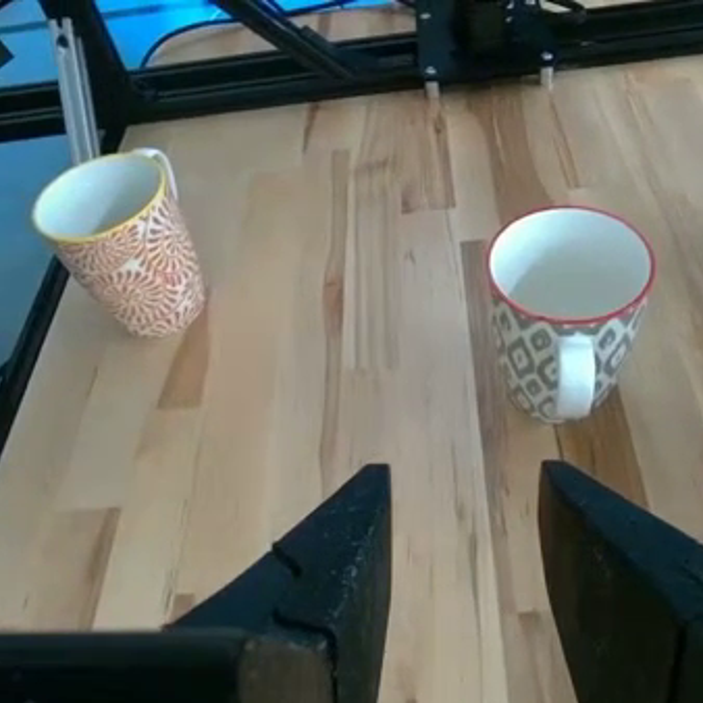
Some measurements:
The real width of the orange-patterned mug is roughly 7.7 cm.
Judging from the image, the orange-patterned mug is about 12.1 cm long.
The camera sees the orange-patterned mug at a depth of 41.1 cm.
